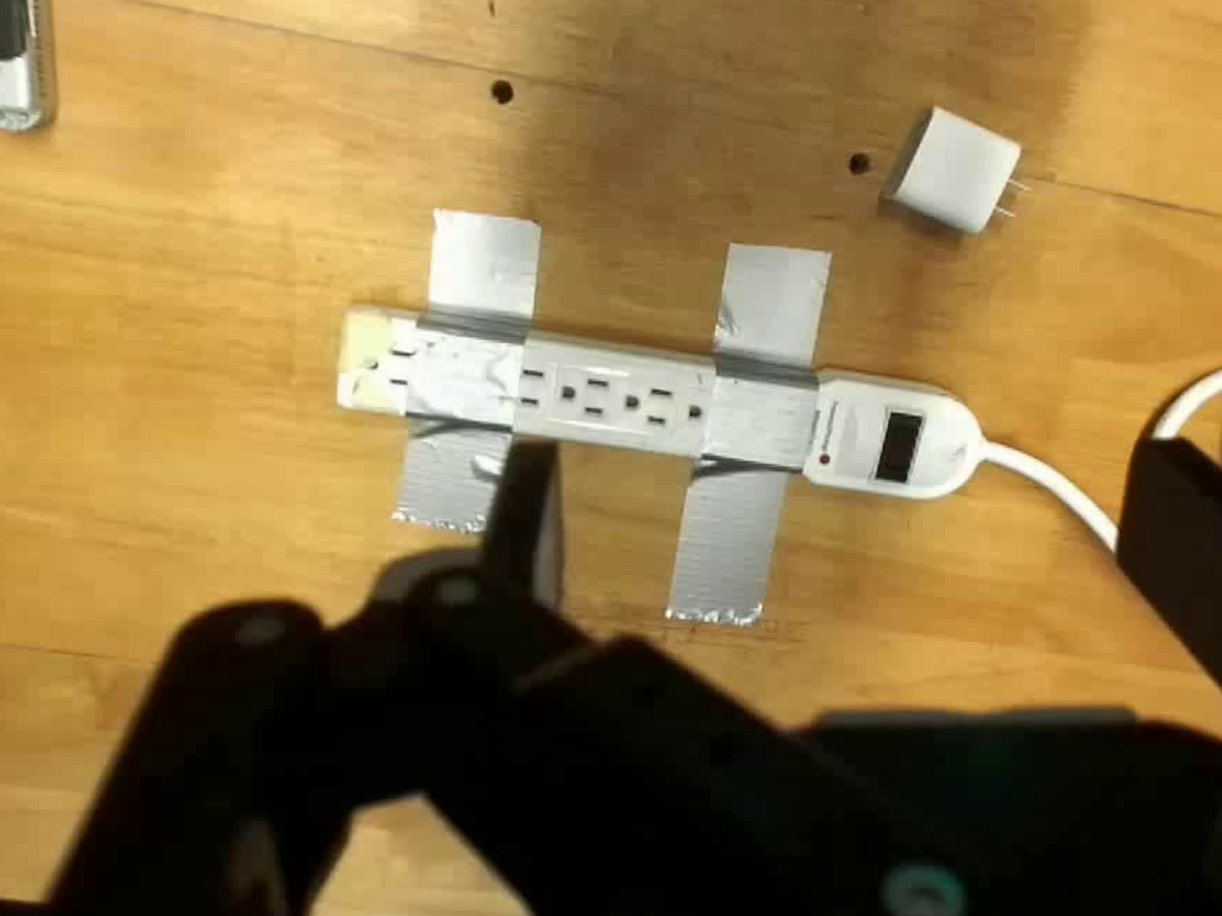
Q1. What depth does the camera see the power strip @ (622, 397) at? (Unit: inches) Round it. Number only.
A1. 18

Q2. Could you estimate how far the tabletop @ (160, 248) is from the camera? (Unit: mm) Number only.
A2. 457

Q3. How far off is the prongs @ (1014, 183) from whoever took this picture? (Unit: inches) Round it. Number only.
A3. 18

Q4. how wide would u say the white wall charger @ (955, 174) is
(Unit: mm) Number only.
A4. 47

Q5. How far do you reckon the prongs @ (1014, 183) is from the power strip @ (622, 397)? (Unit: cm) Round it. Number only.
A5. 20

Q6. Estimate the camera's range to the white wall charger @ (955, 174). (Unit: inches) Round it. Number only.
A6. 17

